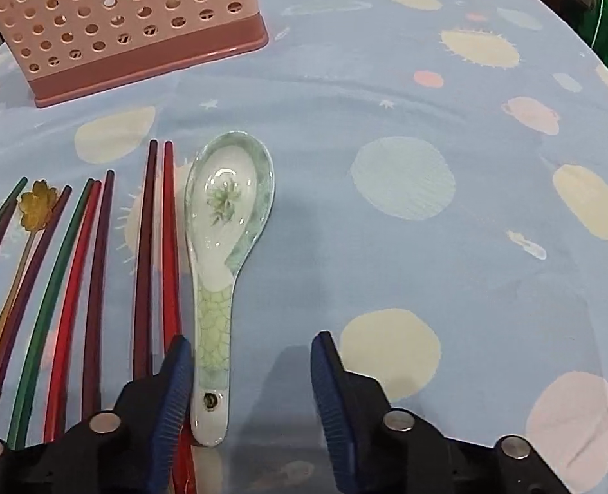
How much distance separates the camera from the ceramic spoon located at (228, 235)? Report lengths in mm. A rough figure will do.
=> 161 mm.
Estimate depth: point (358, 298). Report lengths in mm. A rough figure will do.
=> 144 mm.
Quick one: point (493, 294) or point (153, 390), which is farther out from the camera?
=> Point (493, 294).
